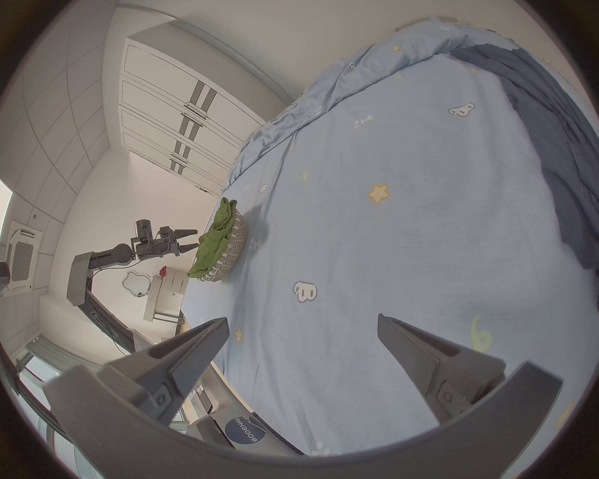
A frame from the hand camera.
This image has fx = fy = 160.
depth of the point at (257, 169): 75 centimetres
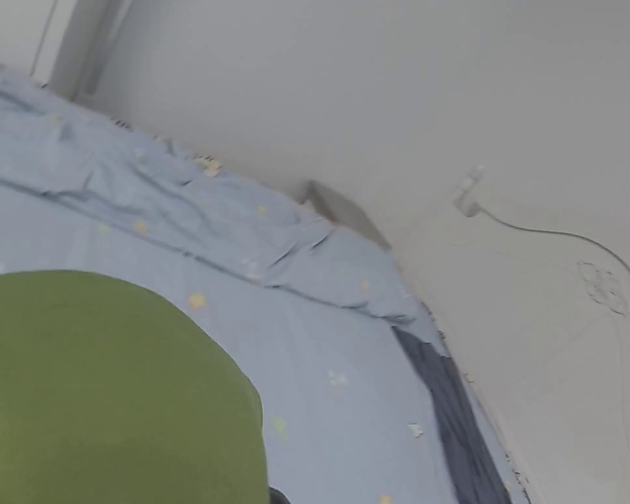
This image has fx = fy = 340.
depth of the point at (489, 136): 147 centimetres
